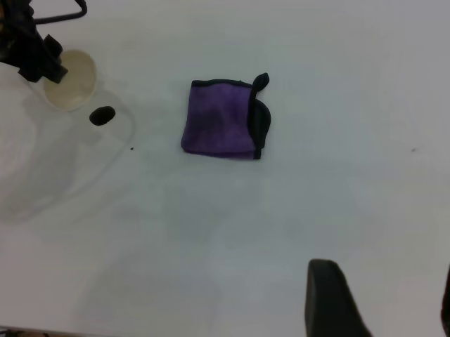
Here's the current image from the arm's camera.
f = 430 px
> Does a 3 inches opening suffice to grasp the stain near (103, 114) across its width? Answer yes or no.
yes
> the depth at the stain near (103, 114), in inches?
approximately 24.2 inches
